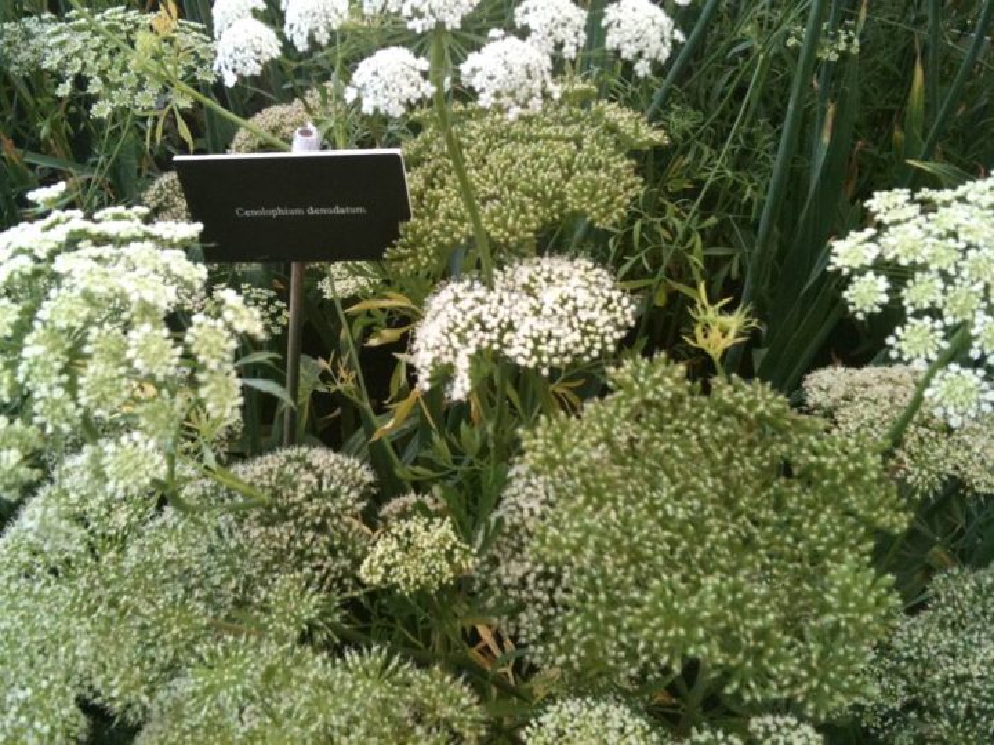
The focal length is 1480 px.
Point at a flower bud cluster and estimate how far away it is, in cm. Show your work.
Location: (699, 544)
Edges: (504, 502), (889, 581)
Apparent size = sqrt((889 - 504)^2 + (581 - 502)^2) = 393 px
Real size: about 14.2 cm
Depth = focal length * real size / apparent size = 1480 * 14.2 / 393 = 53.5 cm
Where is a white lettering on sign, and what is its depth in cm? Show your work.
Location: (298, 211)
Edges: (235, 213), (365, 210)
Apparent size = sqrt((365 - 235)^2 + (213 - 210)^2) = 130 px
Real size: about 5.6 cm
Depth = focal length * real size / apparent size = 1480 * 5.6 / 130 = 63.8 cm
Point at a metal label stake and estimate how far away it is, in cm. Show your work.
Location: (297, 306)
Edges: (289, 444), (311, 124)
Apparent size = sqrt((311 - 289)^2 + (444 - 124)^2) = 321 px
Real size: about 14.7 cm
Depth = focal length * real size / apparent size = 1480 * 14.7 / 321 = 67.8 cm
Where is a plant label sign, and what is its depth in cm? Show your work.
Location: (297, 203)
Edges: (187, 203), (407, 206)
Apparent size = sqrt((407 - 187)^2 + (206 - 203)^2) = 220 px
Real size: about 9.5 cm
Depth = focal length * real size / apparent size = 1480 * 9.5 / 220 = 63.9 cm
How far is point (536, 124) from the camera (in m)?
0.663
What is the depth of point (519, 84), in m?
0.576
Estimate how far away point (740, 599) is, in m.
0.514
